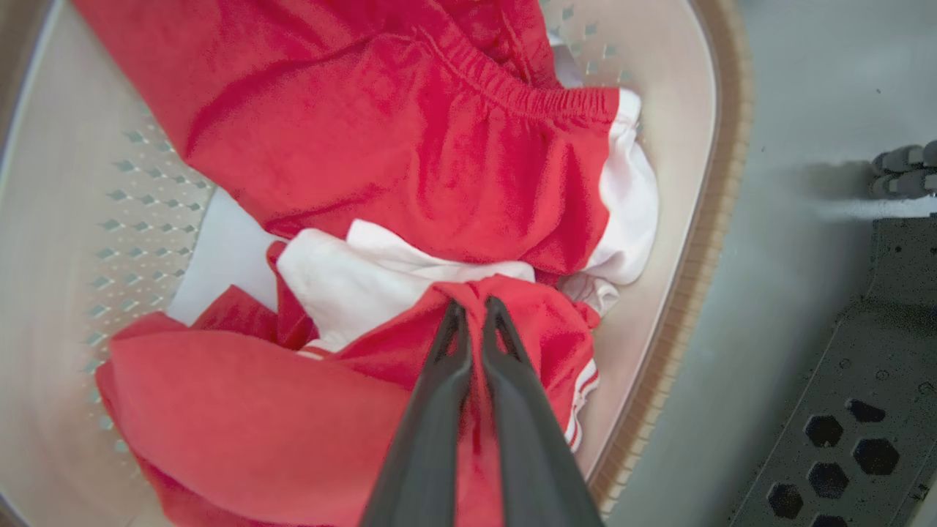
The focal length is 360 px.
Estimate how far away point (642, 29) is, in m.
0.135
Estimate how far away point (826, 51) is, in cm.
30.0
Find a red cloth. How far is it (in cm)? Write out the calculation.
Pixel: (333, 103)
Opposite edges: (139, 90), (608, 152)
Size in pixels = √((608 − 139)² + (152 − 90)²) = 473 px
Actual size ≈ 19.0 cm
Distance = focal length × actual size / size in pixels = 360 × 19.0 / 473 = 14.5 cm
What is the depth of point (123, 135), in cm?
13.8
